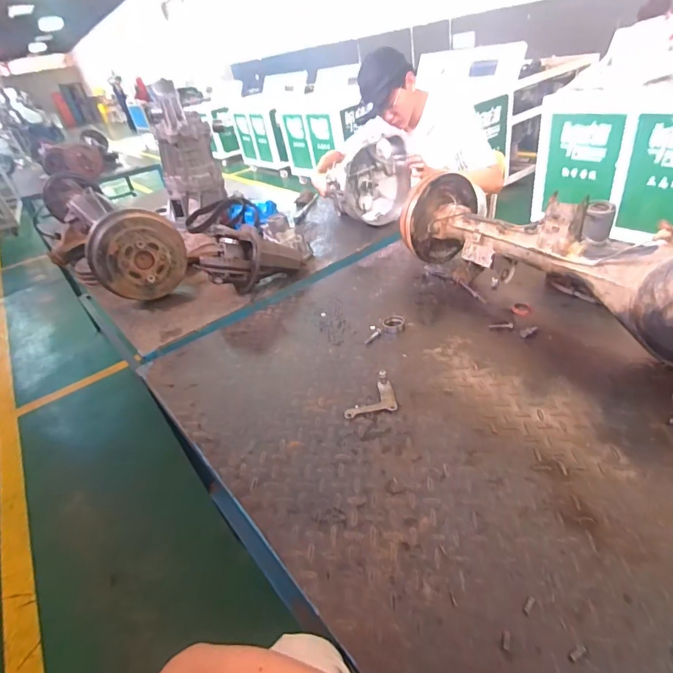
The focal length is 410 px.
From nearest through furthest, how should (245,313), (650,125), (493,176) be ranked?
(245,313) → (493,176) → (650,125)

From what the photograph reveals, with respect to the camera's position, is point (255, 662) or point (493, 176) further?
point (493, 176)

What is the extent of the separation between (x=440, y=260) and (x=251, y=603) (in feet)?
3.776

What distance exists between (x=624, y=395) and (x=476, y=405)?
0.848ft

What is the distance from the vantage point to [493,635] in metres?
0.425

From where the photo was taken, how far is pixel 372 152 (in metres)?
1.560

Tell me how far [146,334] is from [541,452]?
102.9 cm

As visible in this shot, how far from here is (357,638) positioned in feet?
1.465

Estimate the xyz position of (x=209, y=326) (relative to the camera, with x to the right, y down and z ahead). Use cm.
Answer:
(-34.1, -2.5, 113.9)

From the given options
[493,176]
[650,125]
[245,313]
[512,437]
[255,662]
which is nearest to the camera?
[255,662]

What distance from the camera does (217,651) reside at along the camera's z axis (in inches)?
14.33

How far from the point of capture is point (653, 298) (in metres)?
0.633

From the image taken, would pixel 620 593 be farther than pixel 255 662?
Yes

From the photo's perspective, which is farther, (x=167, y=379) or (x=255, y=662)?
(x=167, y=379)

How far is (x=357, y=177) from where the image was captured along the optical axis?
1585mm

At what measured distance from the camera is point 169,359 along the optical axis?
1.050m

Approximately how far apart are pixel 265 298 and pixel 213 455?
1.930ft

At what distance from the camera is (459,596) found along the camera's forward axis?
0.464 m

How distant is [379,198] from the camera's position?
1.630 metres

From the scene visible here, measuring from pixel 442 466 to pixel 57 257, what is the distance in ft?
6.085

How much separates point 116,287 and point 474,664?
1.302 metres

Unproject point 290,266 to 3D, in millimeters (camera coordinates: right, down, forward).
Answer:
(-136, -208, 1268)

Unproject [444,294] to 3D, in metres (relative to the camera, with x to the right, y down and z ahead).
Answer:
(0.287, -0.108, 1.079)
